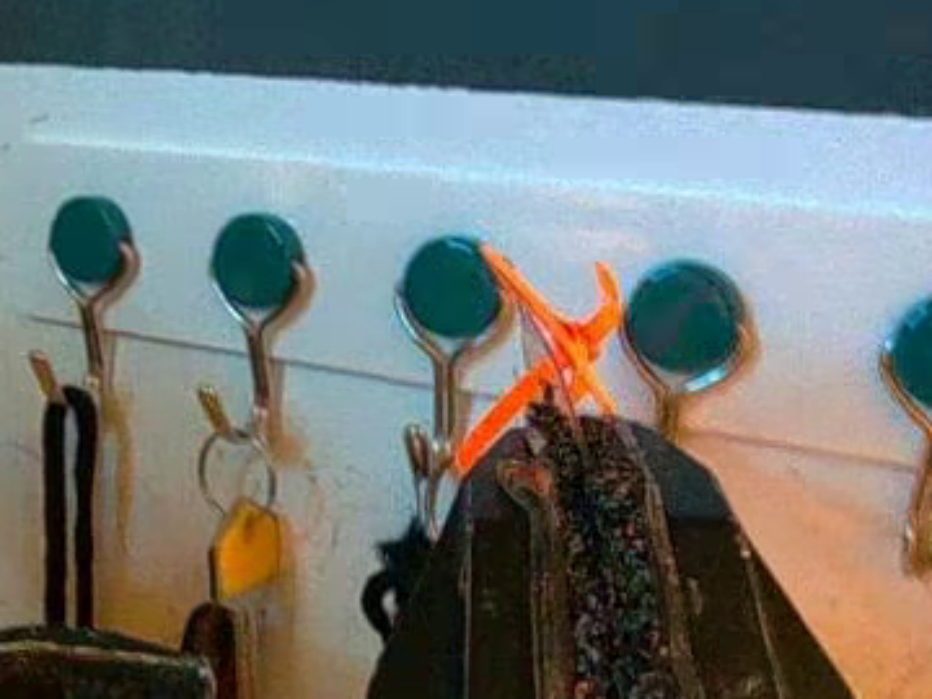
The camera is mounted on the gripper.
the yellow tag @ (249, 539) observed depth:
19.1 cm
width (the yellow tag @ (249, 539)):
1.2 cm
